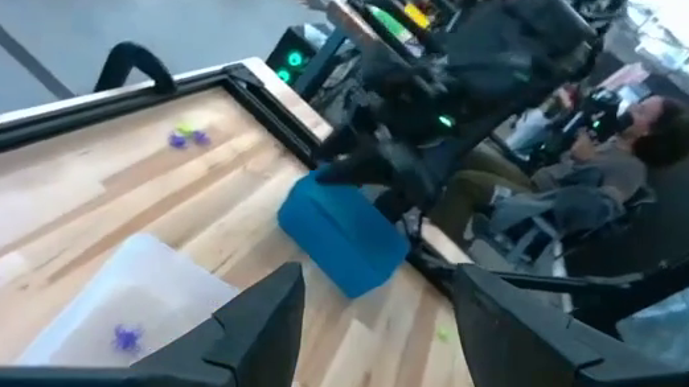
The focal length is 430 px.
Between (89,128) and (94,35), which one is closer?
(89,128)

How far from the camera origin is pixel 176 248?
478 mm

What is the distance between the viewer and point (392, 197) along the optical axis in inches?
28.21

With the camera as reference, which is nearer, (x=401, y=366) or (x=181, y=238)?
(x=181, y=238)

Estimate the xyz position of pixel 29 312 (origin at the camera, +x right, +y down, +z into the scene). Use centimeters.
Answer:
(-26.0, 9.8, 34.6)

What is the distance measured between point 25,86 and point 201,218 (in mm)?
1502

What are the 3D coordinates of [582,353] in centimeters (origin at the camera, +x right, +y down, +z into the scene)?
(3.5, 2.4, 6.2)

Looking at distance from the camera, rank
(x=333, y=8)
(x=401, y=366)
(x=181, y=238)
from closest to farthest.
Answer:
(x=181, y=238) → (x=401, y=366) → (x=333, y=8)

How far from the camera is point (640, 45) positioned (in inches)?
171.03

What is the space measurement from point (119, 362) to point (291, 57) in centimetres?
206.5

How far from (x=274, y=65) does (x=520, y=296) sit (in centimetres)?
236.9

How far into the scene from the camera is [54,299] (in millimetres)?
365

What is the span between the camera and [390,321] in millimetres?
627

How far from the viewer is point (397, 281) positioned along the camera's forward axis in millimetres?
702

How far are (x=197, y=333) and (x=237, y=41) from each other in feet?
10.091

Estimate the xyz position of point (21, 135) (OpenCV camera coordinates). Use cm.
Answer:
(-32.9, -5.9, 43.4)

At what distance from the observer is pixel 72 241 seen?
1.336ft

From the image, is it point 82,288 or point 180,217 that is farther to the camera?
point 180,217

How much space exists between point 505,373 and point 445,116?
0.368 meters

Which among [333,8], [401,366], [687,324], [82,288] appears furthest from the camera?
[687,324]

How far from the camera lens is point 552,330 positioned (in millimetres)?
69

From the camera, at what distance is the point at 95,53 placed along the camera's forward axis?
76.39 inches

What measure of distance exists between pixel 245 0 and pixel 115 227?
337.6 cm
